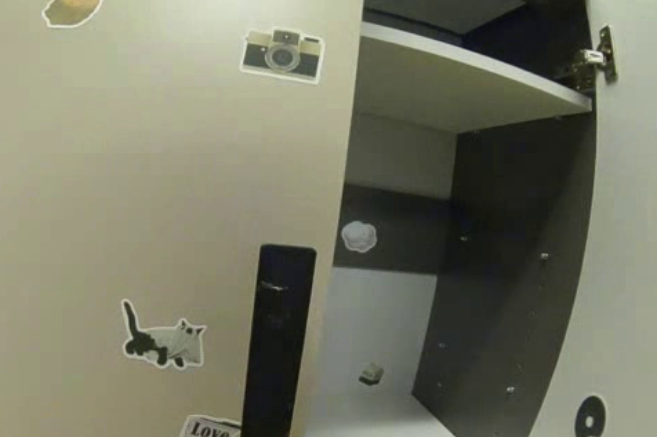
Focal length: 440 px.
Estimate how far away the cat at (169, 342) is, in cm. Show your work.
Physical size ≈ 4.7 cm
Endpoints: (127, 328), (202, 353)
Size in the image = √((202 − 127)² + (353 − 328)²) = 79 px
Distance from the camera = focal length × physical size / size in the image = 440 × 4.7 / 79 = 26.2 cm
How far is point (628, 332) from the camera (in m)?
0.261
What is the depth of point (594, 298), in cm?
30.4
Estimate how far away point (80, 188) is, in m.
0.223
